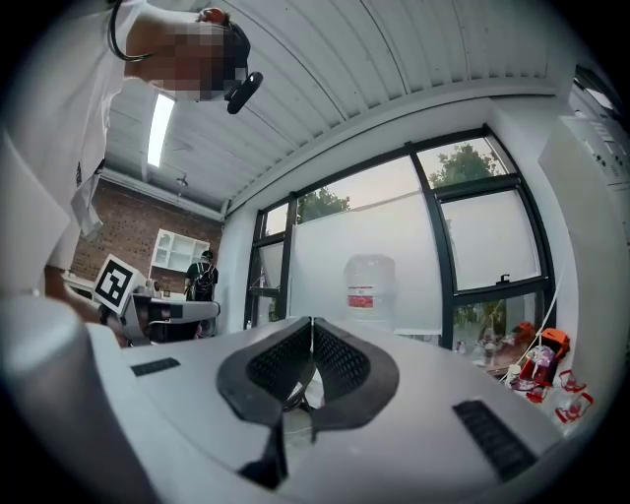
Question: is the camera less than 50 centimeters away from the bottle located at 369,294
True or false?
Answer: false

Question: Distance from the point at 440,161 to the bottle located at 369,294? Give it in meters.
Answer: 1.509 meters

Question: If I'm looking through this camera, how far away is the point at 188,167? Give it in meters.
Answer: 1.908 meters

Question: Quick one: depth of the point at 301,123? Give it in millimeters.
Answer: 1425 millimeters

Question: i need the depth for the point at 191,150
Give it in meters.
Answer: 1.586 meters

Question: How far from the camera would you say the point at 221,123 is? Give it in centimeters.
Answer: 131.1 centimeters

